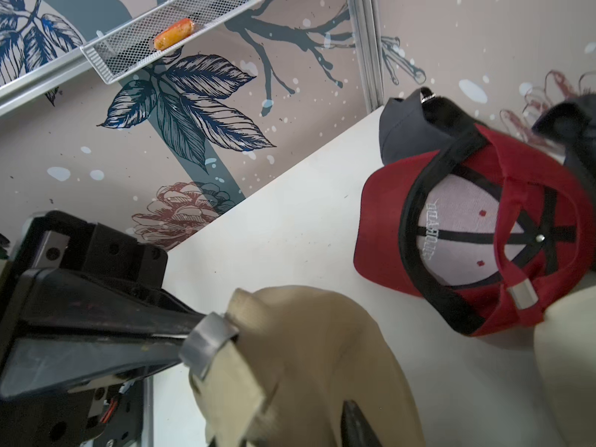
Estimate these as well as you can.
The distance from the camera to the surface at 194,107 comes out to 56 centimeters.
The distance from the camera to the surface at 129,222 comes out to 63 centimeters.
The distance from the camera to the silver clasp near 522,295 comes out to 21 centimeters.
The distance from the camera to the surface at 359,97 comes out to 72 centimeters.
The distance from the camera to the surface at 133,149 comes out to 55 centimeters.
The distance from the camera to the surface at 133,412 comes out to 37 centimeters.
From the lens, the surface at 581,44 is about 35 centimeters away.
